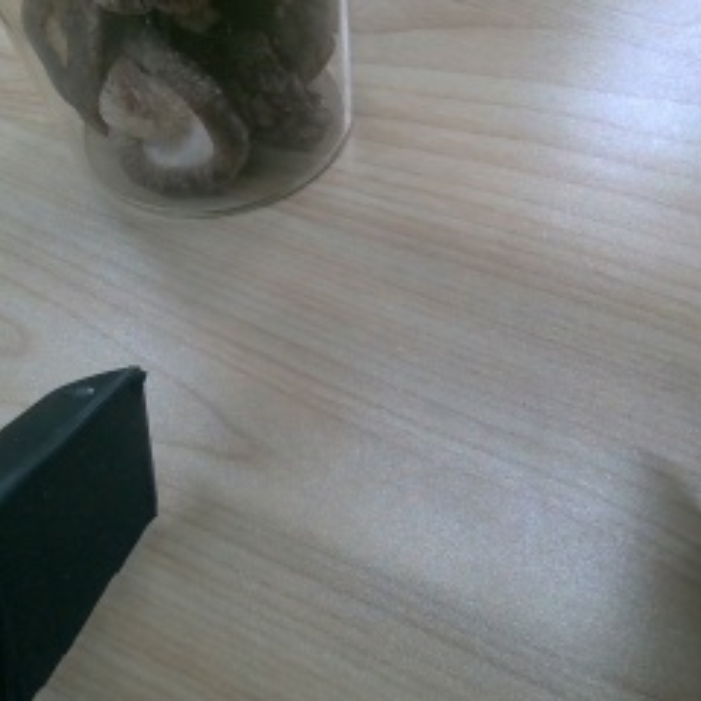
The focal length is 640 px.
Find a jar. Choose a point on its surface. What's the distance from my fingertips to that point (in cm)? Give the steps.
Where the fingertips would meet: pixel (434, 387), depth: about 11.2 cm
Jar: pixel (197, 86), depth: about 11.2 cm
Ahead = object depth - fingertip depth = 11.2 - 11.2 = 0.0 cm
Right of the fingertips: about -4.2 cm
Down from the fingertips: about -5.3 cm
Total distance = sqrt(ahead^2 + right^2 + down^2) = sqrt(0.0^2 + (-4.2)^2 + (-5.3)^2) = 6.8 cm
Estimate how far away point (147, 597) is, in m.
0.095
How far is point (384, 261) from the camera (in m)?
0.127
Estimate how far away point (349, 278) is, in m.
0.125
